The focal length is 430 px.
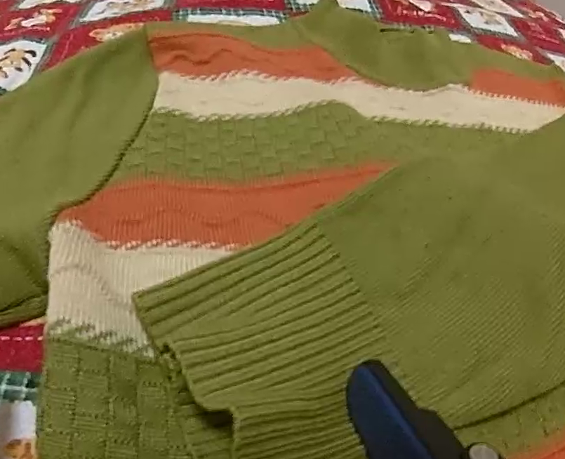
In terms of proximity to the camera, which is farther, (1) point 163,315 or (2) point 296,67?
(2) point 296,67

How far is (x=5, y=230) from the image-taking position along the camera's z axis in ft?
0.419

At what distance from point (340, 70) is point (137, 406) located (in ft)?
0.737

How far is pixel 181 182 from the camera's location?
165 millimetres

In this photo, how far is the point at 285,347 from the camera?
122 millimetres

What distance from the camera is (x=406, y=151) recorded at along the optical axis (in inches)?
7.84

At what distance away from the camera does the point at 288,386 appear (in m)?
0.114

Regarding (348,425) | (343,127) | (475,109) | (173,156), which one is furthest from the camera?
(475,109)

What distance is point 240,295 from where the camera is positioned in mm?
129

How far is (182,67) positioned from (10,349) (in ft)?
0.598

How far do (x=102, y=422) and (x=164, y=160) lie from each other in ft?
0.373

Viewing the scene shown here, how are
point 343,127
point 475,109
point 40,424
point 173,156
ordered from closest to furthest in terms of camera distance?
point 40,424, point 173,156, point 343,127, point 475,109

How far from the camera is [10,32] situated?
299mm

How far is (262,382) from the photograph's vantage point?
11.3cm

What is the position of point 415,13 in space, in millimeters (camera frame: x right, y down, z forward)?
(140, -203, 366)

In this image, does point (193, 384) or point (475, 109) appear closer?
point (193, 384)

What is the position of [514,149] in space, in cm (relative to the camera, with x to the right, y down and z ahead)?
(13.8, -4.5, 22.1)

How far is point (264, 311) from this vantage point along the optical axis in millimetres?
128

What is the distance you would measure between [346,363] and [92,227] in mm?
93

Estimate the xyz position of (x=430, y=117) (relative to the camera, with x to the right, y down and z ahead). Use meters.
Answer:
(0.089, -0.063, 0.235)

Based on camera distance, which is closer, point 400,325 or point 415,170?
point 400,325

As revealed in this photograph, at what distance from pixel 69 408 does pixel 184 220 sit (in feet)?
0.249

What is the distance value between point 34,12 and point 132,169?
1.031 ft
